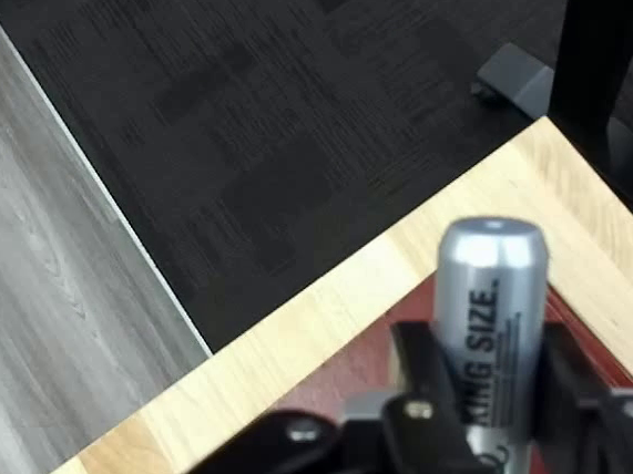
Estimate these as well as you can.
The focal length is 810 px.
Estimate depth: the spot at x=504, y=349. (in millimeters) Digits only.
152

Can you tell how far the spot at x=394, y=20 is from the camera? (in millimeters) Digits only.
1471

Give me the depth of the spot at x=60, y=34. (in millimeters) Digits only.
1581

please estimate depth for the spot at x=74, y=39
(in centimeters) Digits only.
157

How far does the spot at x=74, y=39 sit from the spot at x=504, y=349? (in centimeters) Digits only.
155

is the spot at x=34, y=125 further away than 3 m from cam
No.

